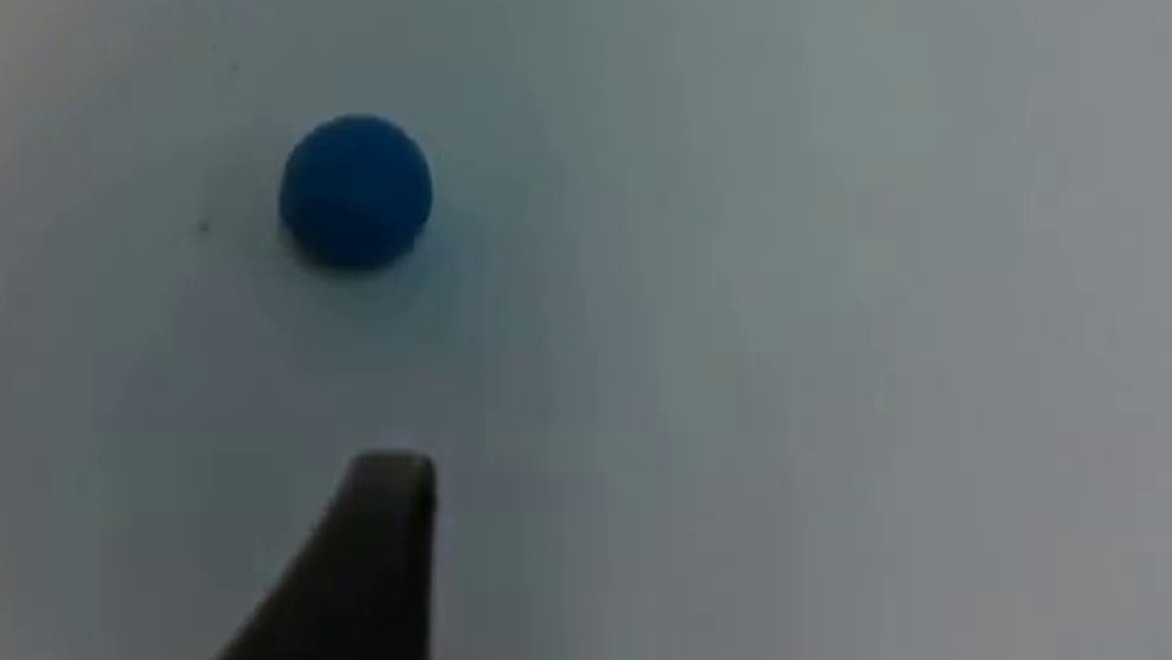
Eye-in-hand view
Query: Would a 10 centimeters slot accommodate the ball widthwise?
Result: yes
